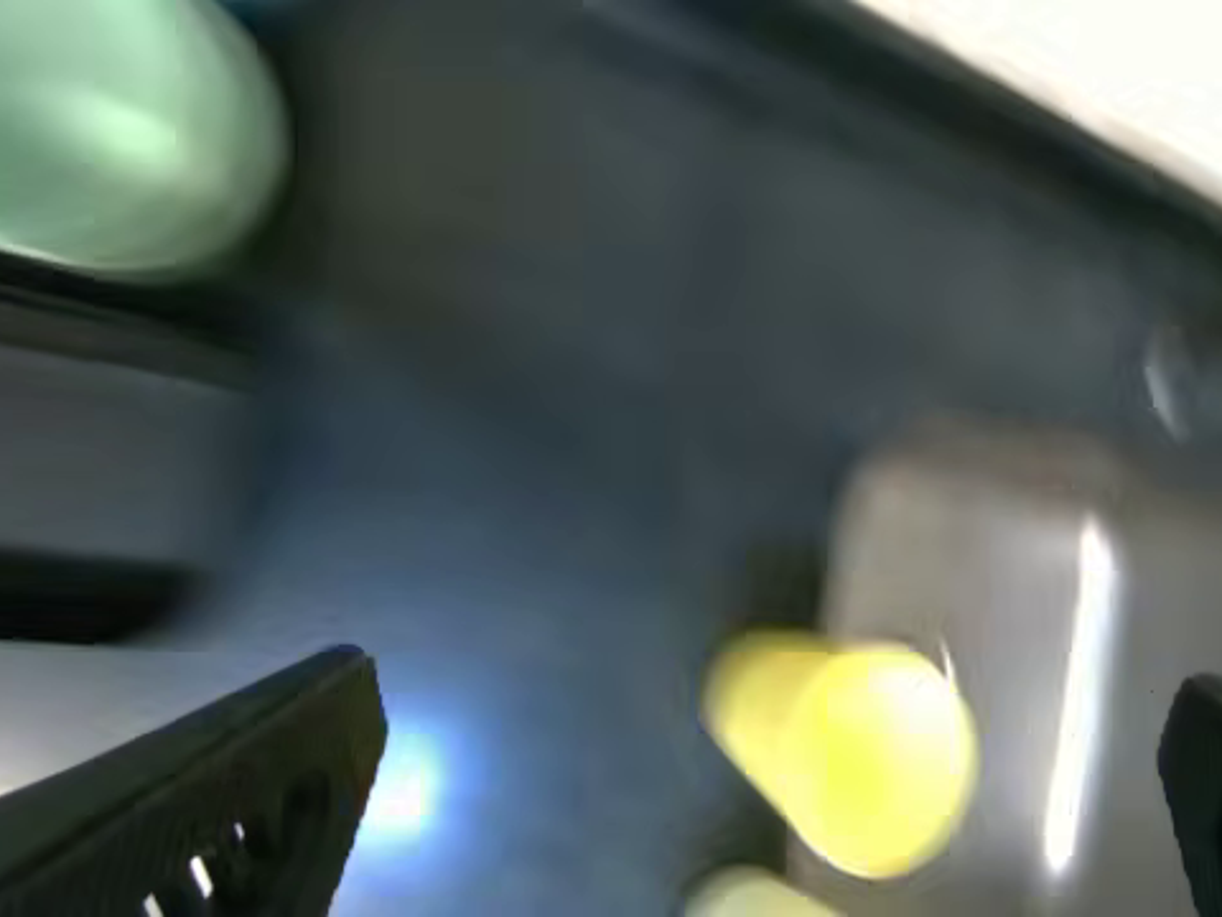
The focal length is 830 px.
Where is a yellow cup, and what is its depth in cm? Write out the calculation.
Location: (838, 724)
Endpoints: (777, 806), (925, 658)
Size in pixels = √((925 − 777)² + (806 − 658)²) = 209 px
True size ≈ 7.4 cm
Depth = focal length × true size ÷ size in pixels = 830 × 7.4 ÷ 209 = 29.4 cm
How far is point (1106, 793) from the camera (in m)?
0.48
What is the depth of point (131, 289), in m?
0.25
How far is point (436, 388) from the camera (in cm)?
29.7
